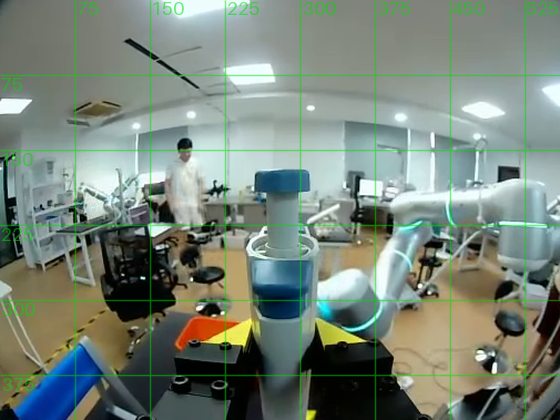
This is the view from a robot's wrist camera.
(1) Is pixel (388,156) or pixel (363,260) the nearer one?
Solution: Looking at pixel (388,156) and pixel (363,260), the camera sits closer to pixel (363,260).
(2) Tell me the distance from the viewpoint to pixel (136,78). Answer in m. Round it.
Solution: The distance from the camera to pixel (136,78) is 2.3m.
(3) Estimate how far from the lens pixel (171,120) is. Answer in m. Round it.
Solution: The z-distance from the camera to pixel (171,120) is 4.5m.
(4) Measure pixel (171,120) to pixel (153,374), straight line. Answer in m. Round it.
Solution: distance from pixel (171,120) to pixel (153,374) is roughly 5.1m
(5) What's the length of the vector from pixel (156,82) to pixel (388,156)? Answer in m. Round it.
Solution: In the real scene, pixel (156,82) and pixel (388,156) are separated by 4.9m, point to point.
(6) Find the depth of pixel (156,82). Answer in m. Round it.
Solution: Looking through the camera, pixel (156,82) is about 2.6m away.
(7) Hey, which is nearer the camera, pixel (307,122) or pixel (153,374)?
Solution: Comparing how far pixel (307,122) and pixel (153,374) are from the camera, the nearer is pixel (153,374).
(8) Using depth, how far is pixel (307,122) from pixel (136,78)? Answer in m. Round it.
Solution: The distance from pixel (307,122) to pixel (136,78) is 3.7m.
